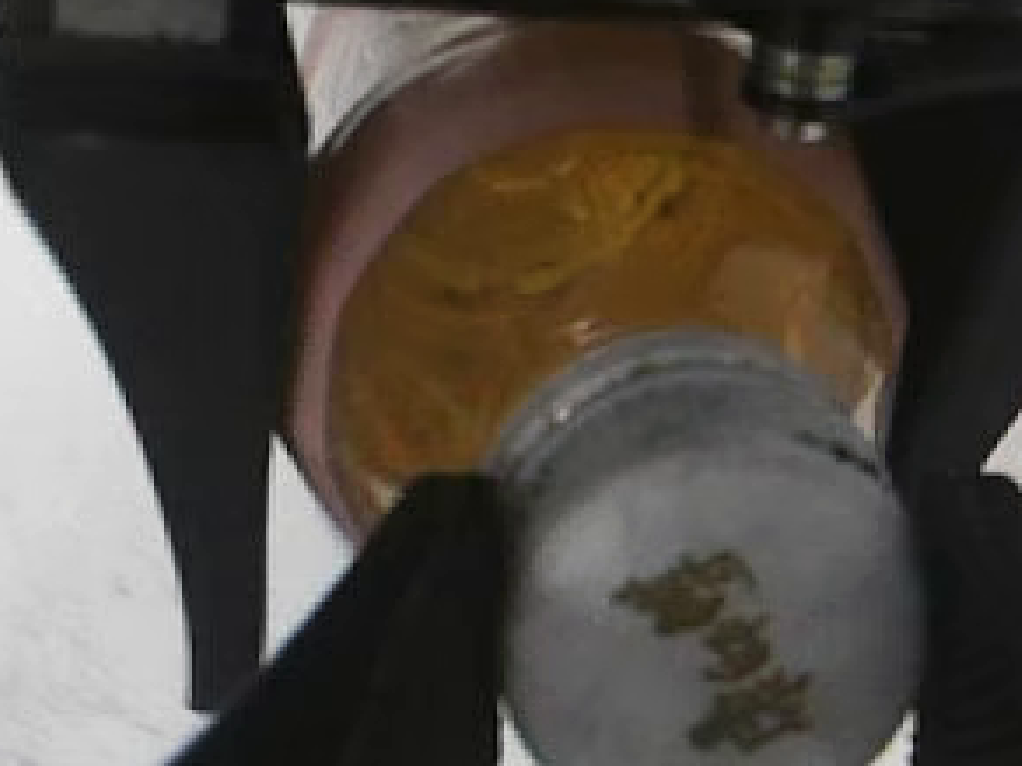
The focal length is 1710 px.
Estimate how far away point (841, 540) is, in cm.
10.8
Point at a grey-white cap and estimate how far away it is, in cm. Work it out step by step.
Pixel: (712, 589)
Edges: (514, 595), (915, 569)
Size in the image = √((915 − 514)² + (595 − 569)²) = 402 px
True size ≈ 2.6 cm
Distance from the camera = focal length × true size ÷ size in the image = 1710 × 2.6 ÷ 402 = 11.1 cm
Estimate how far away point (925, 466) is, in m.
0.179
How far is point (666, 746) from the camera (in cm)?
11.1
